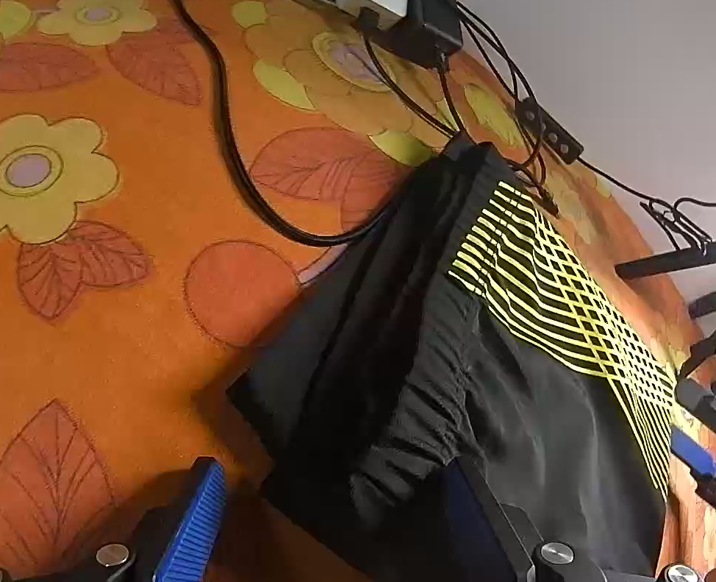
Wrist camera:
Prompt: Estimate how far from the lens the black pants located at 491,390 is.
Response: around 16.0 centimeters

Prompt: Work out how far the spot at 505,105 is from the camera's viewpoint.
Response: around 34.8 centimeters

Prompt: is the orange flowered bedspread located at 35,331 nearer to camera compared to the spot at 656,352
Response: yes

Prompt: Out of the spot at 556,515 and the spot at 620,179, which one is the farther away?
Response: the spot at 620,179

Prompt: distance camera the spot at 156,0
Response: around 19.6 centimeters

